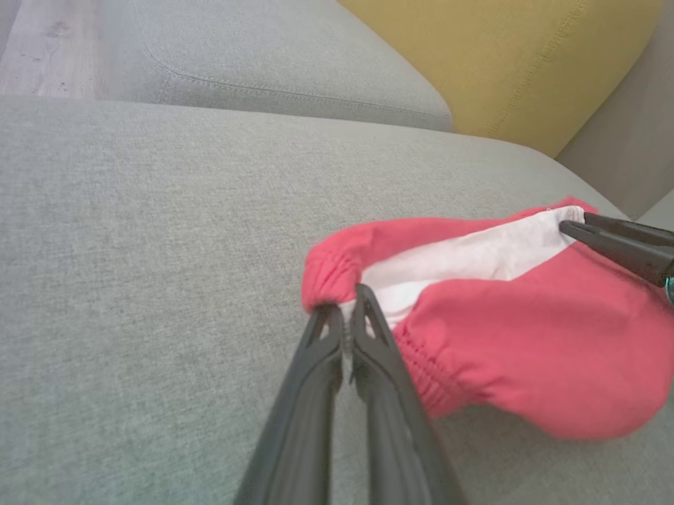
Camera-to-point at column 170, row 482 range? Use centimeters.
11.0
is the point at column 665, row 117 closer than 30cm to the camera
No
Can you measure the point at column 57, row 287 to the point at column 170, row 482? Use centimeters.
9.1
What distance separates the point at column 22, row 427 from the camera? Use centimeters.
10.6
Let me know the depth of the point at column 401, row 97. Use centimeters.
60.8
